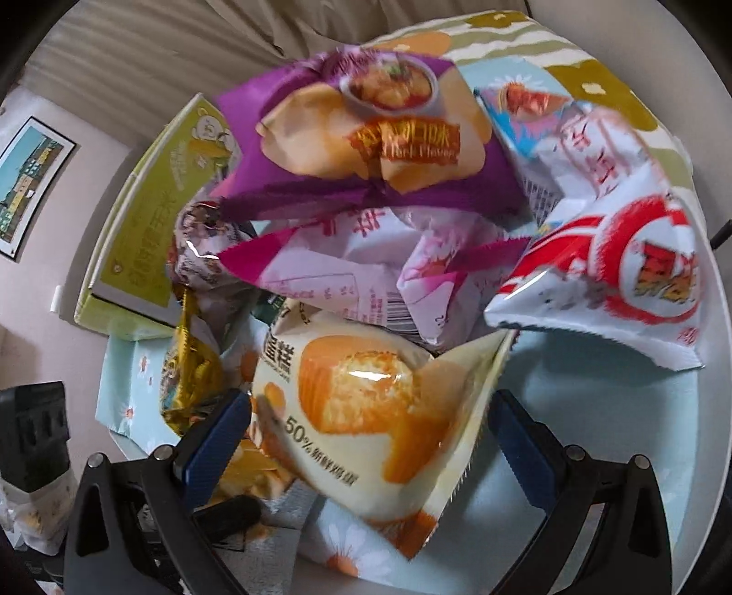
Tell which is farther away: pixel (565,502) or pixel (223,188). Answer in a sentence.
That would be pixel (223,188).
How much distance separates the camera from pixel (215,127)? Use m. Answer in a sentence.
The camera is 0.244 meters from pixel (215,127).
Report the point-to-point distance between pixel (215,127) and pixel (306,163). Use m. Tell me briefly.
Just about 0.288 meters.
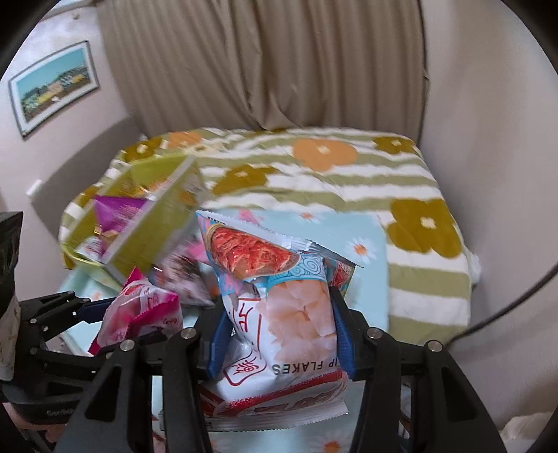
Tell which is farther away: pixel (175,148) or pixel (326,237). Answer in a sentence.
That would be pixel (175,148).
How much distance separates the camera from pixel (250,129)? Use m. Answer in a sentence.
The camera is 1.188 meters from pixel (250,129).
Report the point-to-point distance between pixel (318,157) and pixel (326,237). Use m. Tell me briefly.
Just about 0.552 meters.
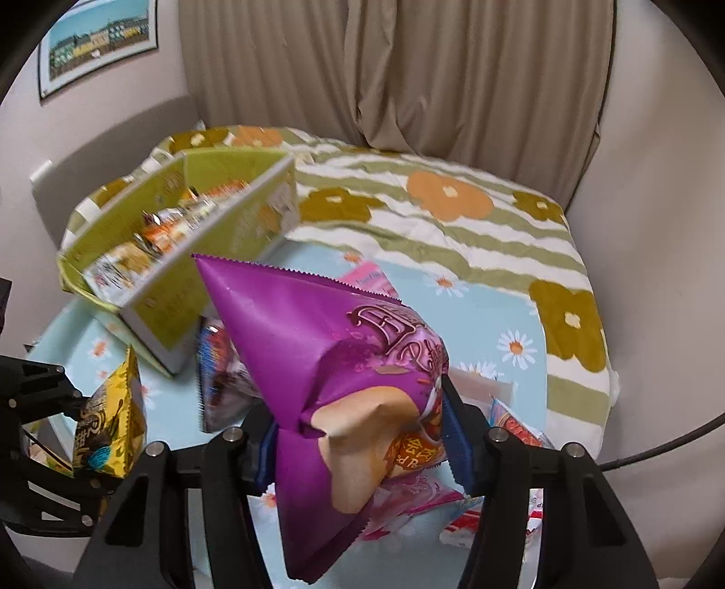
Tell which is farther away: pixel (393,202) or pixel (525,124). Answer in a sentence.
That would be pixel (525,124).
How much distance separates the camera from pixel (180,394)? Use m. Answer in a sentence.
The camera is 0.216 meters from pixel (180,394).
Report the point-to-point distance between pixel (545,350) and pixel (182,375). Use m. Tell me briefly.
Just about 0.380 meters.
